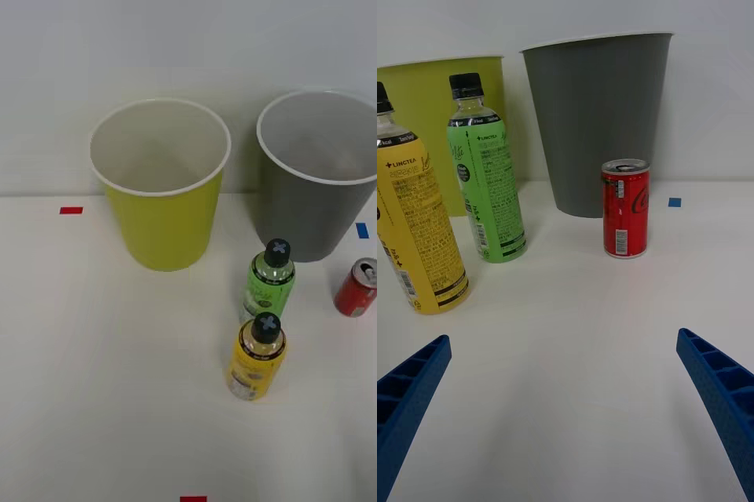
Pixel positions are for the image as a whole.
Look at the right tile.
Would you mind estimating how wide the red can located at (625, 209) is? ~49 millimetres.
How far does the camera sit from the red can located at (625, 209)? ~328 millimetres.
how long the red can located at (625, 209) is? ~112 millimetres.
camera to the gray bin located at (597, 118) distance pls ~386 millimetres.
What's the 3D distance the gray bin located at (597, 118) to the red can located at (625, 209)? ~138 millimetres.
